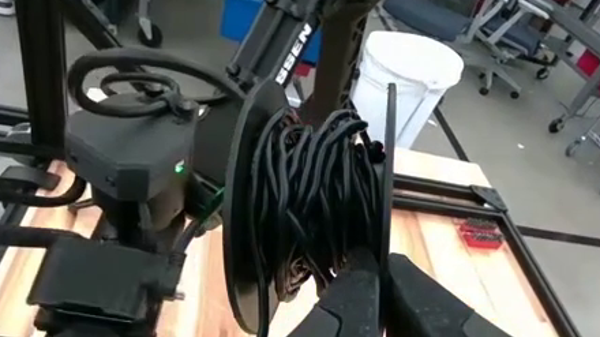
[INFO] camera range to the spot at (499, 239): 0.727 metres
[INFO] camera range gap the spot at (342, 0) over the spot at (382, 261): 0.305 metres
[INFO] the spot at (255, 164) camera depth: 0.126 metres
